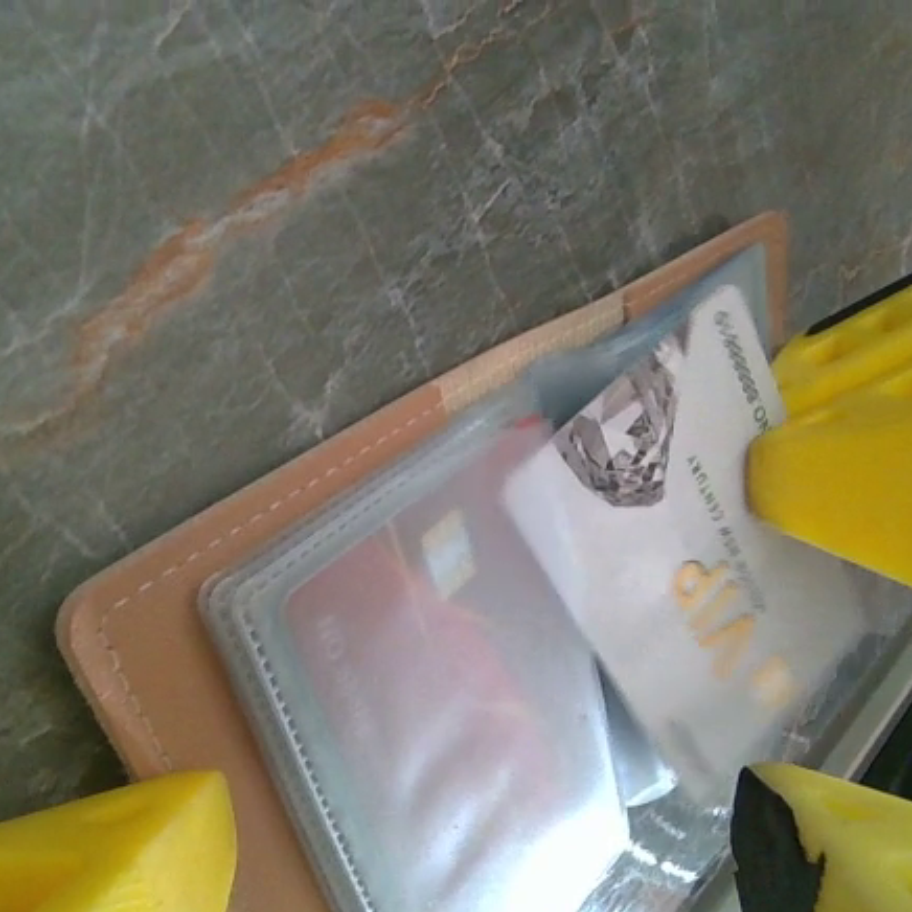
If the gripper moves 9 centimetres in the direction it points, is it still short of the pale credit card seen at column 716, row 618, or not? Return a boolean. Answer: false
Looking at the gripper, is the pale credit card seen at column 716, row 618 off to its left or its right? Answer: right
